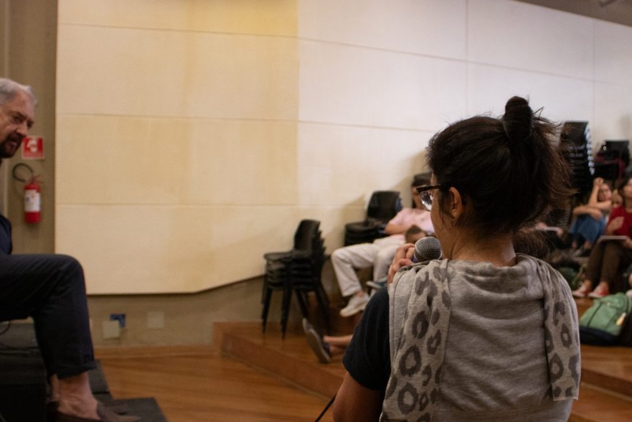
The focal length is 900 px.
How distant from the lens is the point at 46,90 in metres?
6.96

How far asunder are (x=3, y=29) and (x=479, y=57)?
407 cm

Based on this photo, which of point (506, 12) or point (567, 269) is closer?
point (567, 269)

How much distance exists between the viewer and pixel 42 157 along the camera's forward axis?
693 centimetres

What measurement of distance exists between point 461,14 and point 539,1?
1.18 m

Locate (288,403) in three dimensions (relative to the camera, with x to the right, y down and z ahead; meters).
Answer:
(-0.16, 1.15, 5.40)

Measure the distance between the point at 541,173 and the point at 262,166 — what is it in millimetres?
6130

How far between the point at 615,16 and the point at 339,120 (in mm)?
3839

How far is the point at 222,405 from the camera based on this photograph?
533 centimetres

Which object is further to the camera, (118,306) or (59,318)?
(118,306)

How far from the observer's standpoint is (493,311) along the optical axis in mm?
1201

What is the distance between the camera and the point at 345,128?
758 centimetres

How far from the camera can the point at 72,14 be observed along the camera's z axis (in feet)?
22.7

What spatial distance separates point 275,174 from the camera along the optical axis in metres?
7.35

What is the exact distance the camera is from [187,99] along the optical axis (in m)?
7.18

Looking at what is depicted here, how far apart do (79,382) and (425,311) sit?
212cm

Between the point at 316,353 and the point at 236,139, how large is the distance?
2.10 meters

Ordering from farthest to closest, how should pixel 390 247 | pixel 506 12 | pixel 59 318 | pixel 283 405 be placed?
pixel 506 12, pixel 390 247, pixel 283 405, pixel 59 318

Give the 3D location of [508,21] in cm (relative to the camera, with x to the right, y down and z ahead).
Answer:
(182, -180, 848)

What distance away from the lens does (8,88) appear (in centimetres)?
314

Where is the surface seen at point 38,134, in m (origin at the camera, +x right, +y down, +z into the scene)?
(-2.07, -0.57, 6.92)

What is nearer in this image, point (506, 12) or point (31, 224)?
point (31, 224)

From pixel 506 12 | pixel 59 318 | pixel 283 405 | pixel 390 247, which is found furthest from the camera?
pixel 506 12
